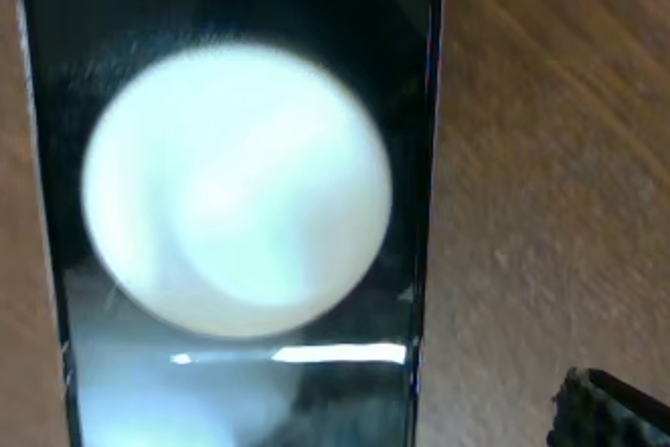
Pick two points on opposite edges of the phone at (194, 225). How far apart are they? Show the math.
Real size ≈ 7.3 cm
Edge pixels: (45, 225), (428, 225)
Size in the image = 428 - 45 = 383 px
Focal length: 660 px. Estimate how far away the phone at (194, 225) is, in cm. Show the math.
Distance from the camera = focal length * real size / size in the image = 660 * 7.3 / 383 = 12.6 cm
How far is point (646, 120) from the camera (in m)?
0.130
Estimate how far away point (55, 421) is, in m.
0.147
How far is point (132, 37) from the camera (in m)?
0.115
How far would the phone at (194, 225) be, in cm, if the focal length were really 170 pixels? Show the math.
Distance from the camera = focal length * real size / size in the image = 170 * 7.3 / 383 = 3.2 cm
